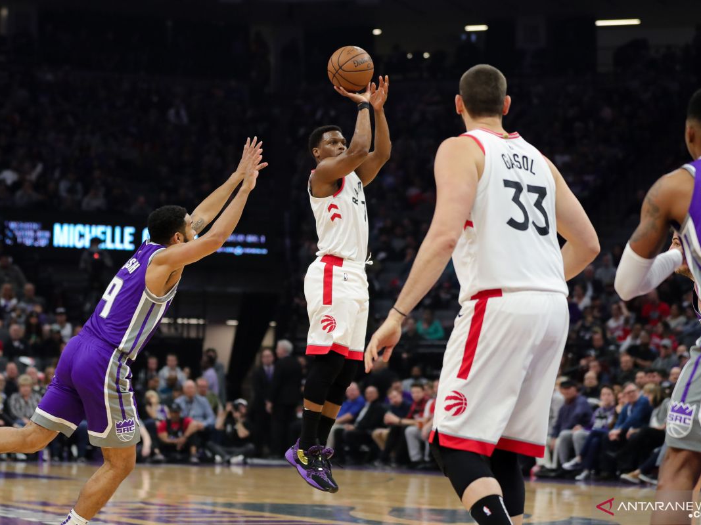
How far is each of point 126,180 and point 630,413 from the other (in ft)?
51.8

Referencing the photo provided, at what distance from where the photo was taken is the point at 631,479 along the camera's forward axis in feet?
42.7

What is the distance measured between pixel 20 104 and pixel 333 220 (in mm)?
20519

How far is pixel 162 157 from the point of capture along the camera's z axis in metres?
26.8

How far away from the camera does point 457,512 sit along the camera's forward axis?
9.28m

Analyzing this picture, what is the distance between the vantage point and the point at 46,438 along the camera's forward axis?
686 cm

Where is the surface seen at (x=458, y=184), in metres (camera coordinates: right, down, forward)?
(0.47, -0.34, 4.59)

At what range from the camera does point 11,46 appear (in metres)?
27.7

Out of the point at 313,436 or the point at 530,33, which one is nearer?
the point at 313,436

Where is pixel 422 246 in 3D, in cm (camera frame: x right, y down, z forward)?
(31, -7, 460)

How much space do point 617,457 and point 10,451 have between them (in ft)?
28.2

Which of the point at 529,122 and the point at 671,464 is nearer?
the point at 671,464

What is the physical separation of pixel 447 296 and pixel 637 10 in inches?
477

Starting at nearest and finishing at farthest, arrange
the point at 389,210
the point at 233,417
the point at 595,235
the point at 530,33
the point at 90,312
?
the point at 595,235 < the point at 233,417 < the point at 90,312 < the point at 389,210 < the point at 530,33

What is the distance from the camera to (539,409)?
4708 mm

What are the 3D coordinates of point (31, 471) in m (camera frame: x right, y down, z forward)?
(-4.01, 2.63, 13.38)

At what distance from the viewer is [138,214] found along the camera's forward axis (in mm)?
23819

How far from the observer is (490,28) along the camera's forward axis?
2967 centimetres

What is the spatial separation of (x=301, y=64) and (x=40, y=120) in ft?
26.1

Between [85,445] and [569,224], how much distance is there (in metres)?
12.6

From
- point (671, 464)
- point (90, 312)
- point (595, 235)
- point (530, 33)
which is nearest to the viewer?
point (671, 464)

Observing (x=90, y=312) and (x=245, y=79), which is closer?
(x=90, y=312)

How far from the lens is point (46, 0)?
29.2 m
